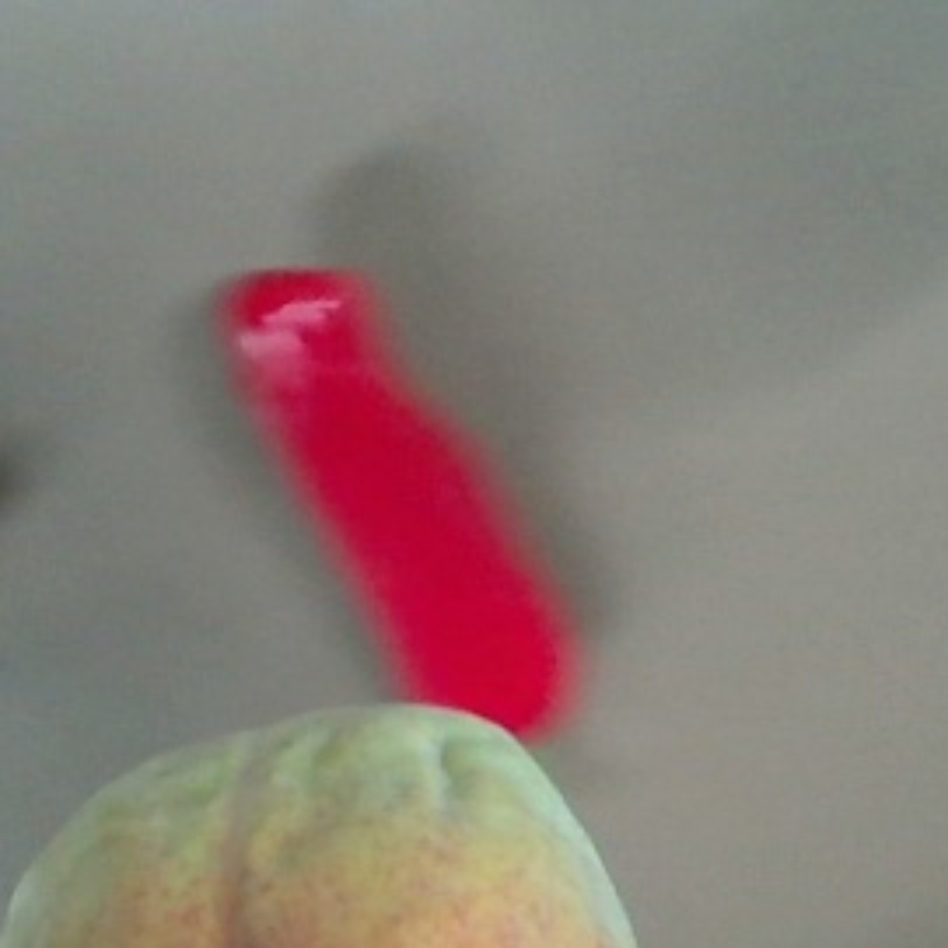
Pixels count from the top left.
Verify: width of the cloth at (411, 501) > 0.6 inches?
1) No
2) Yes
2) Yes
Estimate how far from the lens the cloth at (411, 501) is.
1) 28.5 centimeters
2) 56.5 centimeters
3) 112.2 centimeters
1) 28.5 centimeters
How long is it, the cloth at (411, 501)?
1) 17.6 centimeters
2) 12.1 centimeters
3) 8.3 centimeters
2) 12.1 centimeters
